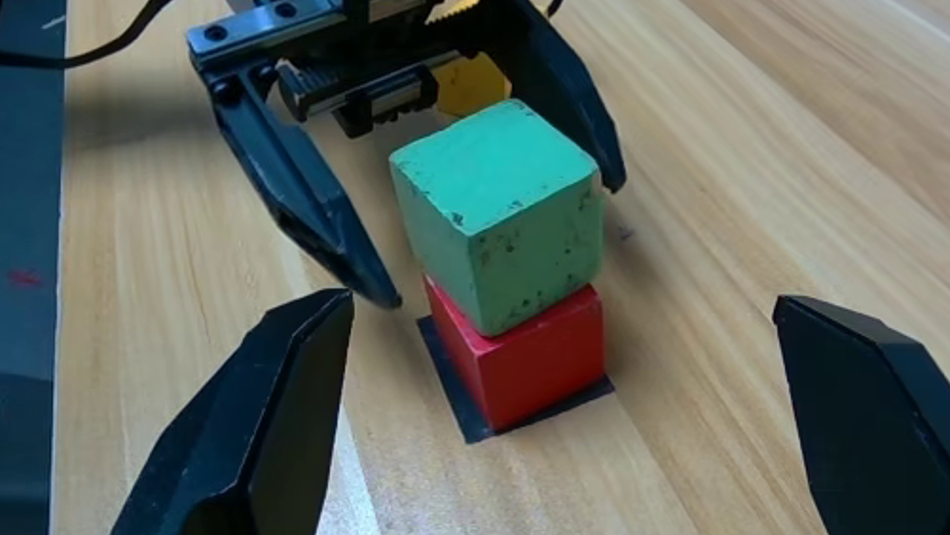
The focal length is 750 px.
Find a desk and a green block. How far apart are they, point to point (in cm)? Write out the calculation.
Desk: pixel (892, 35), depth: about 34.3 cm
Green block: pixel (493, 211), depth: about 17.9 cm
Gap in the image plane: about 20.8 cm
Depth gap = 34.3 - 17.9 = 16.4 cm
Total distance = sqrt(gap in the image plane^2 + depth gap^2) = sqrt(20.8^2 + 16.4^2) = 26.5 cm
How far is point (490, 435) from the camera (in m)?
0.227
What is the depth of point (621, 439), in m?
0.222
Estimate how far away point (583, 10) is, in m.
0.386
